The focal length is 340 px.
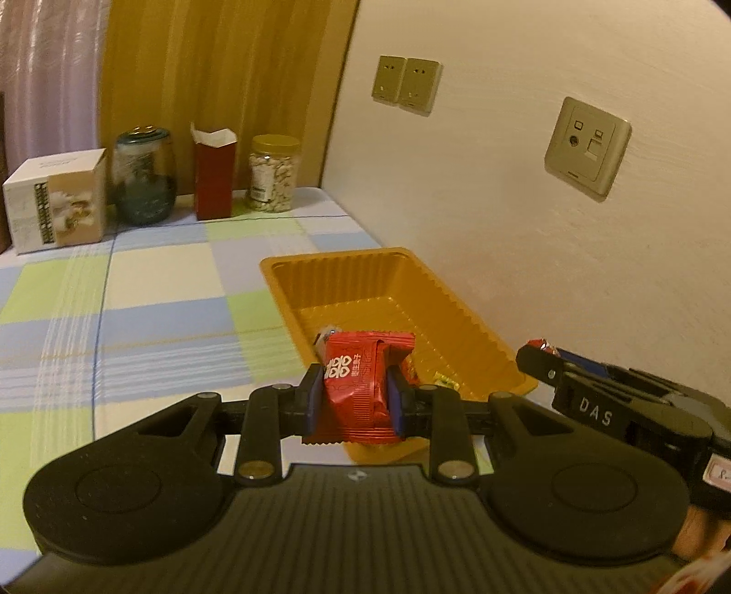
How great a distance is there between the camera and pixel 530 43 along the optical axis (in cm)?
29.3

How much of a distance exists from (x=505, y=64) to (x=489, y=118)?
80mm

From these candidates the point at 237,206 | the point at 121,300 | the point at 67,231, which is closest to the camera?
the point at 121,300

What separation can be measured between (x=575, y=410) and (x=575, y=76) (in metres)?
0.35

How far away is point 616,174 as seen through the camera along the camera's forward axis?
0.839ft

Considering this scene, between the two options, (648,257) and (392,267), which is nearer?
(648,257)

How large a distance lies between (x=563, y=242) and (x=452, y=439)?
13.31 inches

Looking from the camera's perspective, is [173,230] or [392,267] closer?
[392,267]

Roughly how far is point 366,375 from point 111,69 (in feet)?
2.26

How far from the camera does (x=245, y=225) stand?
0.58 m

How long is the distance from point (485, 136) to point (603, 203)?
0.597 feet

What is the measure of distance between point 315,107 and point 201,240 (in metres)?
0.39

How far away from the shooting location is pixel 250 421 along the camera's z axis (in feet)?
0.27

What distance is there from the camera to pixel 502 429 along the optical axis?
0.08 metres

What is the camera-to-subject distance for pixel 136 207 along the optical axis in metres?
0.49

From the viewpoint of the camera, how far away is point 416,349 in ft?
1.37

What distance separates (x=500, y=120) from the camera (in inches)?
14.37

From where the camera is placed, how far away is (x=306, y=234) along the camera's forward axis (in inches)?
23.71

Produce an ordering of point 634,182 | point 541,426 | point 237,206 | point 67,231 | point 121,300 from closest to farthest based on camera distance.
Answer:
point 541,426
point 634,182
point 121,300
point 67,231
point 237,206

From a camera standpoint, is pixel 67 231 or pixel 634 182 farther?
pixel 67 231

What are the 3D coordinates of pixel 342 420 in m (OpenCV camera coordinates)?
(-0.006, 0.055, 0.138)

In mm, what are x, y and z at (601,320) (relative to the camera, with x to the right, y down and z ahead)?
(260, 32, 295)

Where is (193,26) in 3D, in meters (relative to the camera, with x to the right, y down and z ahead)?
(-0.303, -0.490, 0.441)
